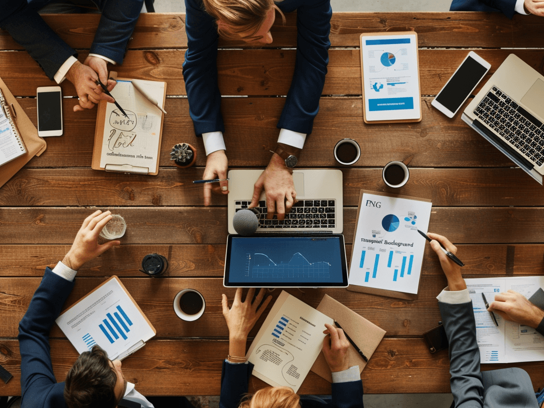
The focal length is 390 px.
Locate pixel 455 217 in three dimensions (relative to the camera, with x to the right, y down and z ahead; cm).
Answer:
(75, 5, 153)

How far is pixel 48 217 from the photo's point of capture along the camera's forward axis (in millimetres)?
1661

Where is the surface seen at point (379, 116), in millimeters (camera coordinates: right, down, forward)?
(442, -358, 1564)

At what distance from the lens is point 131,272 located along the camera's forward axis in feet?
5.32

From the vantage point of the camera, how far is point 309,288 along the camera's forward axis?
1559 millimetres

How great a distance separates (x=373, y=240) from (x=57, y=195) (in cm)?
130

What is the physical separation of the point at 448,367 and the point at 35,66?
2.09 metres

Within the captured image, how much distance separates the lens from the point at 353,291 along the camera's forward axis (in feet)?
5.04

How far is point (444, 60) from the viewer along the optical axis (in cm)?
156

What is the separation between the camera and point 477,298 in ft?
4.92

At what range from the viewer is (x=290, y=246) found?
1.43 m

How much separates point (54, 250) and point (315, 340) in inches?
43.9

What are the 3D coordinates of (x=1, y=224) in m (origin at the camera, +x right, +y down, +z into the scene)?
(-1.10, 0.08, 1.68)

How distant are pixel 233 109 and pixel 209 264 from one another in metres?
0.64

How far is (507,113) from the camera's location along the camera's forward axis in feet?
4.83

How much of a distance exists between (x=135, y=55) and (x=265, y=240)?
952 millimetres

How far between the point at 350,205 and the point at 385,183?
17cm

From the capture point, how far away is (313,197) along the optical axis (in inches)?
60.3
